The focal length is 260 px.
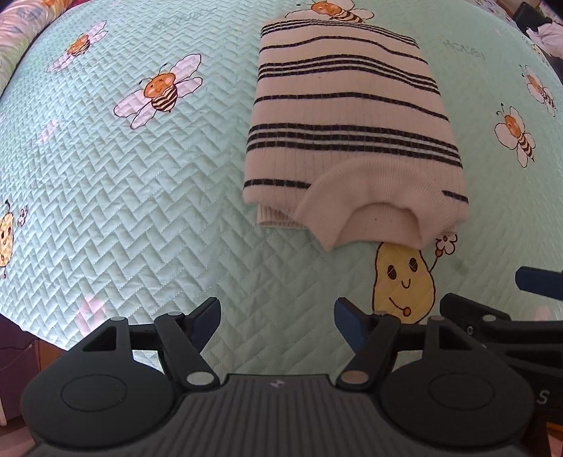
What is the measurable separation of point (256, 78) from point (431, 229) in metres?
0.272

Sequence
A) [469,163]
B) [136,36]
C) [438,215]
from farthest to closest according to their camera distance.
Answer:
[136,36]
[469,163]
[438,215]

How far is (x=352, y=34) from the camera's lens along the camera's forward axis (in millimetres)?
239

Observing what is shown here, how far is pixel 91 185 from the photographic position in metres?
0.266

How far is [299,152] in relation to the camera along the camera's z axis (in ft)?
0.728

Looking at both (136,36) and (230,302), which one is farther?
(136,36)

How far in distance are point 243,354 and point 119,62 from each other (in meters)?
0.493

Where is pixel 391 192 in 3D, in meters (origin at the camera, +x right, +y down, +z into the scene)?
(0.103, -0.042, 0.218)

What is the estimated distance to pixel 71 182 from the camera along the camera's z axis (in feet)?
0.884

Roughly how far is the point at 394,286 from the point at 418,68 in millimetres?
265

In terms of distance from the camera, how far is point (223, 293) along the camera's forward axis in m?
0.236

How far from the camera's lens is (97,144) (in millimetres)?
282

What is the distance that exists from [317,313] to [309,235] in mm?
73

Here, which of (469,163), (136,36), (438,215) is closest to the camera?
(438,215)

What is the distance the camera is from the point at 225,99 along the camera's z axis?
28.7cm

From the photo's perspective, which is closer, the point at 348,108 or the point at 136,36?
the point at 348,108

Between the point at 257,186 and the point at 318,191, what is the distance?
0.168 ft

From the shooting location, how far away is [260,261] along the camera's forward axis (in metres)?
0.243

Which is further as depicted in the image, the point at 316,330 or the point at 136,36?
the point at 136,36

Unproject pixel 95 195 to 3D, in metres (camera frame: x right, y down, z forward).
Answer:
(-0.222, -0.054, 0.263)

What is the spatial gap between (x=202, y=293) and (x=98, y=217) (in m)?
0.160

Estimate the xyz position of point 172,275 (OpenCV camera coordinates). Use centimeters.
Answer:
(-10.1, 3.5, 24.0)

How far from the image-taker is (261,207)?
0.239 m
